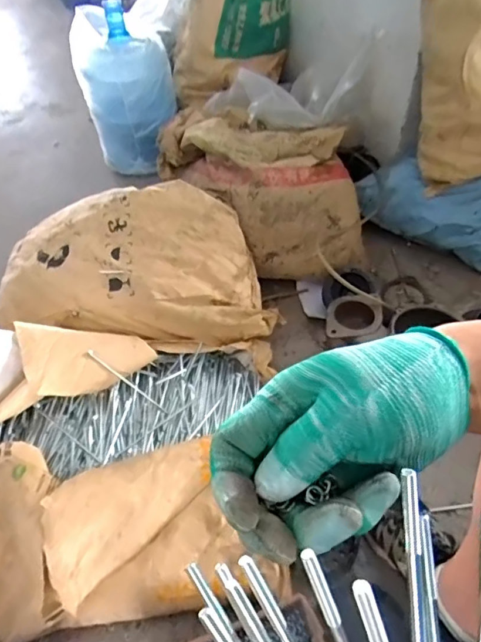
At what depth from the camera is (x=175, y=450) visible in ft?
2.490

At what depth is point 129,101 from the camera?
1.324 m

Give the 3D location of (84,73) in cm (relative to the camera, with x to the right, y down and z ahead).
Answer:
(-45.1, -71.7, 130.0)

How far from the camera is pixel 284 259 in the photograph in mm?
1051

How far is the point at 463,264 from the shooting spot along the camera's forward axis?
44.05 inches

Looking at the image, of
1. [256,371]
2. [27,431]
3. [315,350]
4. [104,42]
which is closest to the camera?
[27,431]

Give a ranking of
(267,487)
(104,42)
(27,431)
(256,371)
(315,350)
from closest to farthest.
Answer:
(267,487)
(27,431)
(256,371)
(315,350)
(104,42)

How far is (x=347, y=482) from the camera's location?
0.248 m

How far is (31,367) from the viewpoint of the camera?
0.768 m

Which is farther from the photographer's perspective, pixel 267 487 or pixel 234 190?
pixel 234 190

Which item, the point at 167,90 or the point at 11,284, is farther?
the point at 167,90

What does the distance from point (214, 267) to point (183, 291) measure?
88mm

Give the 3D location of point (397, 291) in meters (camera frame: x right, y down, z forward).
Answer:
(0.380, -0.070, 1.107)

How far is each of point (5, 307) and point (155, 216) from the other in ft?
1.218

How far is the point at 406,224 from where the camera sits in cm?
113.3

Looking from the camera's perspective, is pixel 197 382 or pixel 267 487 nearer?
pixel 267 487

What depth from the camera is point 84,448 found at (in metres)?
0.802

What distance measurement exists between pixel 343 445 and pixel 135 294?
2.338 feet

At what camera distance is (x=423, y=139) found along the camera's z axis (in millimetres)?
1034

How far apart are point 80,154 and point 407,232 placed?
135.4cm

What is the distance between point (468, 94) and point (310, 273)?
48.4 cm

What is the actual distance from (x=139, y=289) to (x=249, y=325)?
8.96 inches

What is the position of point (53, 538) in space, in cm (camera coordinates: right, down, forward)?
(-27.3, 31.6, 66.1)
